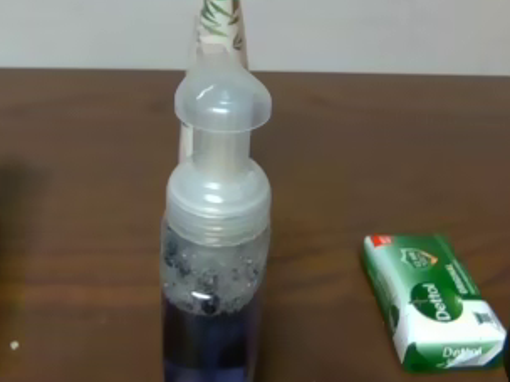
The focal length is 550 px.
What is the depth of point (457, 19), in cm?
61.9
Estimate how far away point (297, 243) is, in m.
0.373
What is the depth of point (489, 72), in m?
0.661
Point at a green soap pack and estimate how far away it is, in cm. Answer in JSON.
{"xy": [447, 329], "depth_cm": 28.2}
